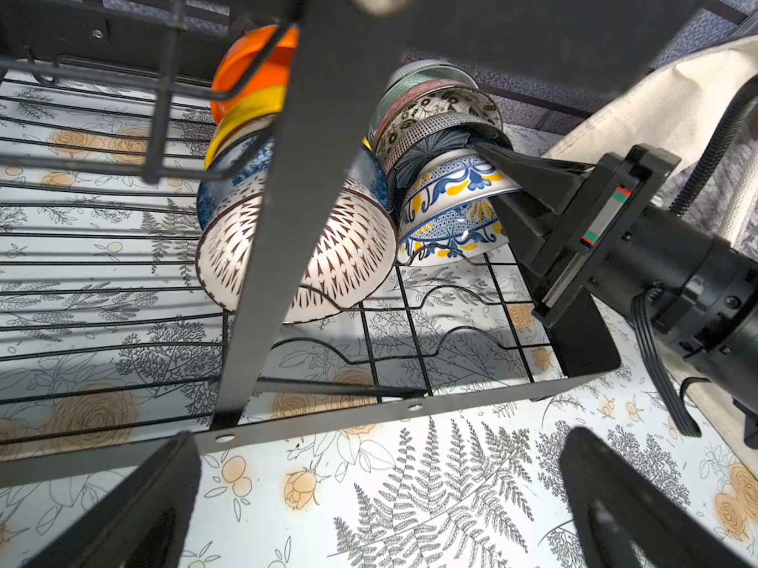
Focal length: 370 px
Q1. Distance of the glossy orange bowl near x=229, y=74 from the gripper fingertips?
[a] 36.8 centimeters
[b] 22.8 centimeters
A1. [b] 22.8 centimeters

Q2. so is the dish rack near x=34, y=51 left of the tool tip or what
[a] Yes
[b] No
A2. [a] Yes

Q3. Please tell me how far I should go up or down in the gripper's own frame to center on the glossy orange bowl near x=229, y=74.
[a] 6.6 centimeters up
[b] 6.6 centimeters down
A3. [a] 6.6 centimeters up

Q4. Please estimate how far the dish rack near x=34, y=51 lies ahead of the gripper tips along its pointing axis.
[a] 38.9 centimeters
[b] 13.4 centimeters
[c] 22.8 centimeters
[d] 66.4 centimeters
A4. [c] 22.8 centimeters

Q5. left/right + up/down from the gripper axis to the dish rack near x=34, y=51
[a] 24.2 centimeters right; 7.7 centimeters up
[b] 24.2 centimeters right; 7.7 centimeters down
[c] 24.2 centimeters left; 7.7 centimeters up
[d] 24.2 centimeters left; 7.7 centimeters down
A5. [c] 24.2 centimeters left; 7.7 centimeters up

